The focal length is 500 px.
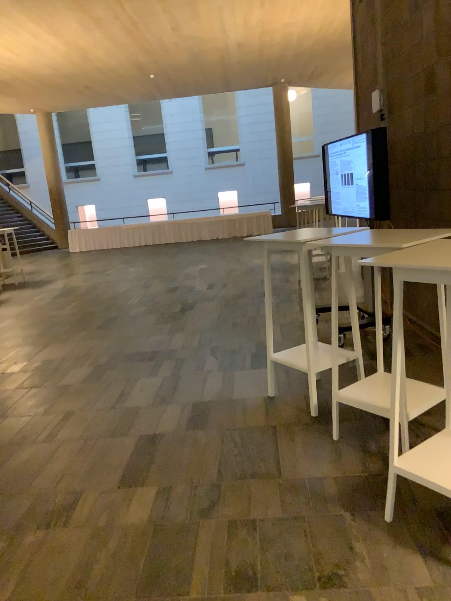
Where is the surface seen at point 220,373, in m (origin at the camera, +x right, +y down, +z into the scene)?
(-0.03, 0.67, 4.24)

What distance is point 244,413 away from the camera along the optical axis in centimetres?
344

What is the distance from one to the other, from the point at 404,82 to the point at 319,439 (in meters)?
3.11

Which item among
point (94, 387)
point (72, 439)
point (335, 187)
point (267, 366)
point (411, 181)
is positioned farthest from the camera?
point (335, 187)

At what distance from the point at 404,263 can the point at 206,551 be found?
1472 millimetres

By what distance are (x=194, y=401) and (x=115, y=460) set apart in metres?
0.89

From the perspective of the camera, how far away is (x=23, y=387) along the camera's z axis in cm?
436

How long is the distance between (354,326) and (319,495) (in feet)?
3.18

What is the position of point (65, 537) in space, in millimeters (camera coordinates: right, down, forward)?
(-737, 1132, 2322)

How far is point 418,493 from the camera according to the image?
2.36 metres

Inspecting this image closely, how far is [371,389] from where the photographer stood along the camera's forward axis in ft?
9.48

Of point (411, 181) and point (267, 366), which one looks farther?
point (411, 181)

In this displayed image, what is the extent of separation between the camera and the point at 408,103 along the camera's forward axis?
4336 millimetres

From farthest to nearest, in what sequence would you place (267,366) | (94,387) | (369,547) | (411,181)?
(411,181)
(94,387)
(267,366)
(369,547)

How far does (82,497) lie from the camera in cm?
262

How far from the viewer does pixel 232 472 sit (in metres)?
2.73

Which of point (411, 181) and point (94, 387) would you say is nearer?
point (94, 387)

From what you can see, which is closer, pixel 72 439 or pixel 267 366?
pixel 72 439

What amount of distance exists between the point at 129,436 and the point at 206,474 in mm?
741

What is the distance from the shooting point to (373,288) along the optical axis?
9.70ft

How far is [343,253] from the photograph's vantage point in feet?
8.97

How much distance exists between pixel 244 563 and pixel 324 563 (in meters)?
0.32

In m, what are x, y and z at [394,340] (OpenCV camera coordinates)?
(0.78, 0.21, 2.30)
